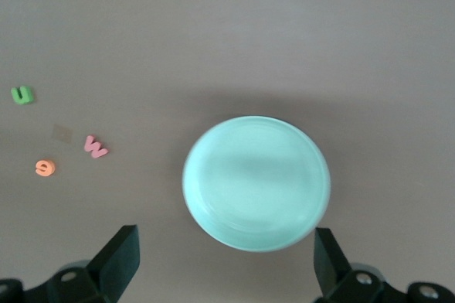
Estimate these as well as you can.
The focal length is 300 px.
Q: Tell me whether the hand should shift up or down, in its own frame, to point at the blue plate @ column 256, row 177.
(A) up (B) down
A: B
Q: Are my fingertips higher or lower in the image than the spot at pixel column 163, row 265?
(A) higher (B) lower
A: A
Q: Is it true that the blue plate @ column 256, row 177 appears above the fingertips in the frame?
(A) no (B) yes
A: B
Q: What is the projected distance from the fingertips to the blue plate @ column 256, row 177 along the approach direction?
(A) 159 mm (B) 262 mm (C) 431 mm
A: B
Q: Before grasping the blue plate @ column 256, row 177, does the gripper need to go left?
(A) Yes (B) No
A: B
